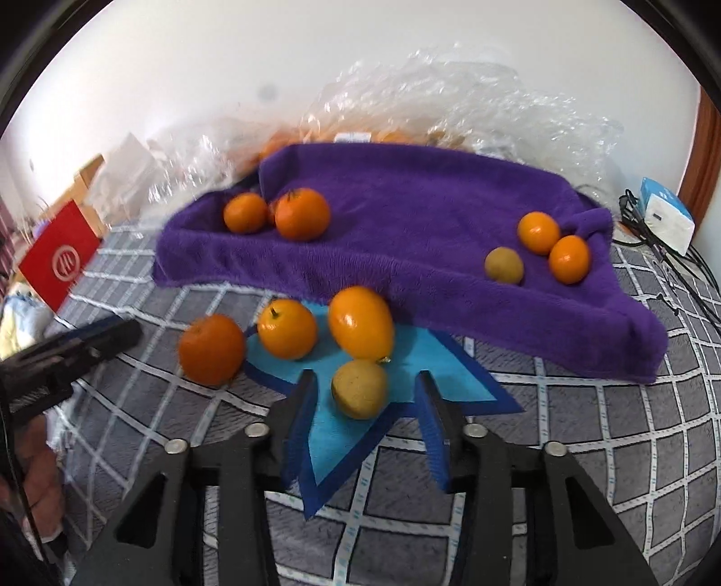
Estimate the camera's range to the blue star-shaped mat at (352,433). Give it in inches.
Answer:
4.7 in
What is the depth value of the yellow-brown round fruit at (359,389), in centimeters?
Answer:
11.4 cm
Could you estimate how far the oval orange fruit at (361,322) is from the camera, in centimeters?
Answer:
13.1 cm
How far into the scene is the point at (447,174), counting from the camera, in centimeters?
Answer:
26.3 cm
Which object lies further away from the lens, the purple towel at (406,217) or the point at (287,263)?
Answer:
The purple towel at (406,217)
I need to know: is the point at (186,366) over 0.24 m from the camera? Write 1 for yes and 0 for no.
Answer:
0
